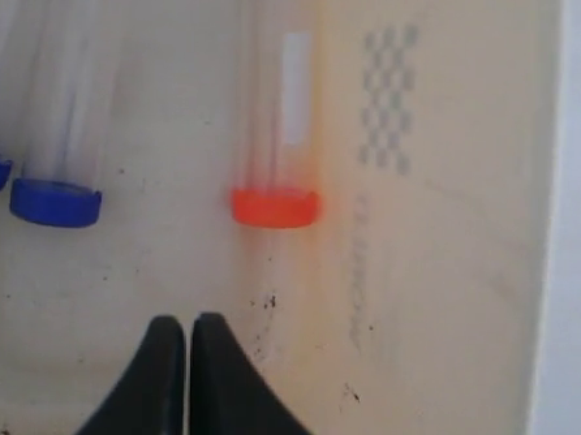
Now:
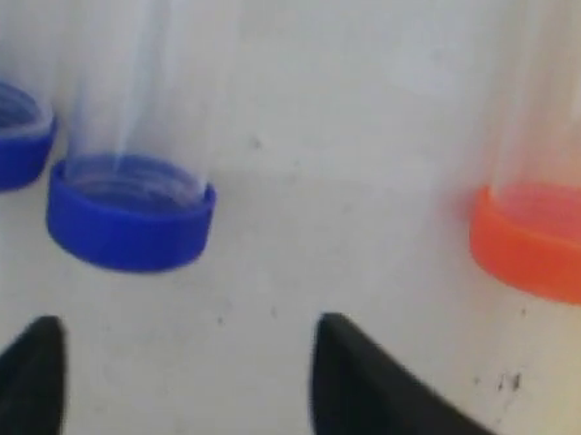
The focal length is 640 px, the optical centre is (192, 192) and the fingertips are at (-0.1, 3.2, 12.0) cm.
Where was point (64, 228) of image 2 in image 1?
[23, 203]
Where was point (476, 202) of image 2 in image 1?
[232, 194]
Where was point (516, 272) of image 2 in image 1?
[255, 217]
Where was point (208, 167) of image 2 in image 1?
[97, 180]
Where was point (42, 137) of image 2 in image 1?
[6, 164]
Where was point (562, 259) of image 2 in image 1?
[274, 206]
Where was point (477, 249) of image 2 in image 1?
[236, 213]
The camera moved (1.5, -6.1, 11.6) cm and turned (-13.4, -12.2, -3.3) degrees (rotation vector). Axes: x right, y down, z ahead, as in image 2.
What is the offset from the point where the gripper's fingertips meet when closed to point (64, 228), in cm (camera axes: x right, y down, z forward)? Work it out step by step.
In image 1: (23, 203)
Lens distortion: small
Corrected for the turn = (23, 203) rotated by (13.4, 12.2, 3.3) degrees = (165, 47)
Disparity in y = 47 - 228 = -181 px
Pixels from centre = 47 - 192 = -145 px
Depth = (focal length * move down - pixels from centre * move ahead) / disparity = (640 * (-6.1) - (-145) * 11.6) / (-181) = (-3904 - (-1682)) / (-181) = -2222 / (-181) = 12.3 cm
Right of the camera = (x - centre x) * depth / focal length = (64 - 192) * 12.3 / 640 = -2.5 cm
Down from the camera = (y - centre y) * depth / focal length = (228 - 192) * 12.3 / 640 = 0.7 cm
From the fingertips = (right, down, depth) - fingertips = (-2.5, 0.7, 12.3) - (-0.1, 3.2, 12.0) = (-2.4, -2.5, 0.3) cm
Would the fingertips close on that exact spot? no
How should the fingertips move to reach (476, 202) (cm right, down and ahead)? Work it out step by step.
In image 1: (232, 194)
Lens distortion: small
Corrected for the turn = (232, 194) rotated by (13.4, 12.2, 3.3) degrees = (381, 45)
Disparity in y = 45 - 202 = -157 px
Pixels from centre = 45 - 192 = -147 px
Depth = (focal length * move down - pixels from centre * move ahead) / disparity = (640 * (-6.1) - (-147) * 11.6) / (-157) = (-3904 - (-1705.2)) / (-157) = -2198.8 / (-157) = 14.0 cm
Right of the camera = (x - centre x) * depth / focal length = (476 - 192) * 14.0 / 640 = 6.2 cm
Down from the camera = (y - centre y) * depth / focal length = (202 - 192) * 14.0 / 640 = 0.2 cm
From the fingertips = (right, down, depth) - fingertips = (6.2, 0.2, 14.0) - (-0.1, 3.2, 12.0) = (6.3, -3.0, 2.0) cm
Would the fingertips close on that exact spot? no
